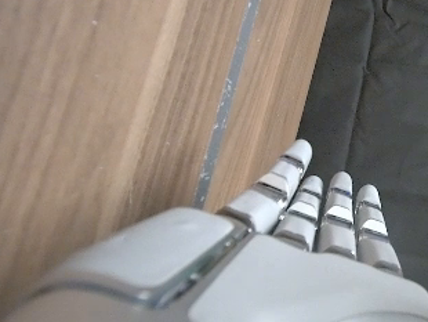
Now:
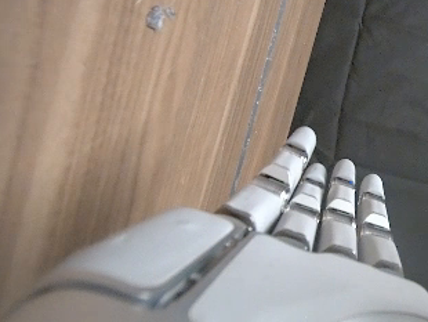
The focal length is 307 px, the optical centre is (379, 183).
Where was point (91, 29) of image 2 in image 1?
out of view
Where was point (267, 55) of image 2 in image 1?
[215, 122]
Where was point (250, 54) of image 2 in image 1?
[167, 125]
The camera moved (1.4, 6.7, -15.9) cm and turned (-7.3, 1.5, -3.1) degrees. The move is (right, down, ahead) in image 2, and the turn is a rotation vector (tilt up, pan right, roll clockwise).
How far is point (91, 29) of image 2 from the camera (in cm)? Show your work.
Same point in image 1: out of view, so can't triangulate
Depth ≈ 13.7 cm
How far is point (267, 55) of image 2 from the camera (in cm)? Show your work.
Same point in image 1: (215, 122)
Lens distortion: small, but non-square pixels can throw off triangulation
Depth ≈ 37.3 cm
